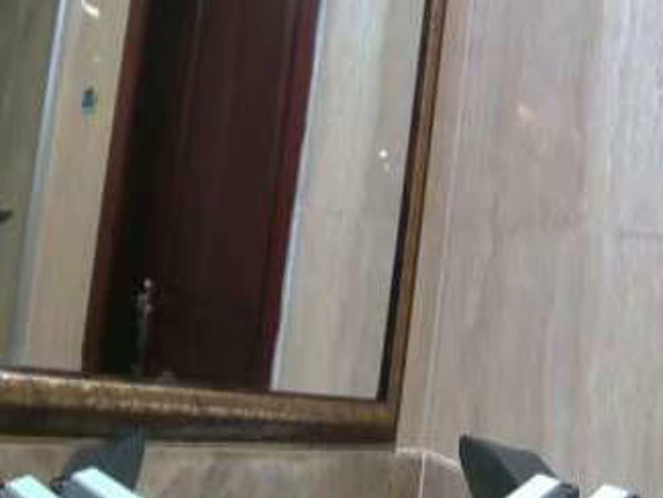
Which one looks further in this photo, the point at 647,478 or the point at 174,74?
the point at 174,74

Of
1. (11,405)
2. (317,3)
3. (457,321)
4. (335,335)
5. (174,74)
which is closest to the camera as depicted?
(11,405)

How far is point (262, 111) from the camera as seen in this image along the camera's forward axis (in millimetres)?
1510

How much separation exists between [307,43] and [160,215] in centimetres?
61.5

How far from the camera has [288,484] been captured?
32.56 inches

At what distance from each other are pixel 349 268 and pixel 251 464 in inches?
17.56

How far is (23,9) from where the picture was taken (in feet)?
6.897

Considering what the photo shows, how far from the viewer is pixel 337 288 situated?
3.895 feet

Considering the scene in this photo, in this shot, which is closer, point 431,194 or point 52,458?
point 52,458

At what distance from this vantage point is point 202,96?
5.513ft

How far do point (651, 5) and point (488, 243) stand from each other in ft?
1.056

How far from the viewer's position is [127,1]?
1768 mm

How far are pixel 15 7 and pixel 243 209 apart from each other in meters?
1.150

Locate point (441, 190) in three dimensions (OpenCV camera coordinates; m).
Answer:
(0.170, -0.070, 1.088)

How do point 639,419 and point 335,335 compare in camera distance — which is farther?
point 335,335

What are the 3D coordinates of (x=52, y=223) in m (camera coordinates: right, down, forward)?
(-0.833, -0.057, 1.899)

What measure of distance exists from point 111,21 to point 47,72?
29.7 cm

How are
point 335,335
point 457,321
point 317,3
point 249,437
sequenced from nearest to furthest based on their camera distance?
point 249,437 < point 457,321 < point 335,335 < point 317,3

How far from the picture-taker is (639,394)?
2.850ft

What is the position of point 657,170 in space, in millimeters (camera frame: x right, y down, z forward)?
(413, -76, 895)

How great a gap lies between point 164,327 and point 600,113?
1107mm

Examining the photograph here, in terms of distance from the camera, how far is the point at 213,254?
5.153 ft

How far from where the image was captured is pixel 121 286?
170.1cm
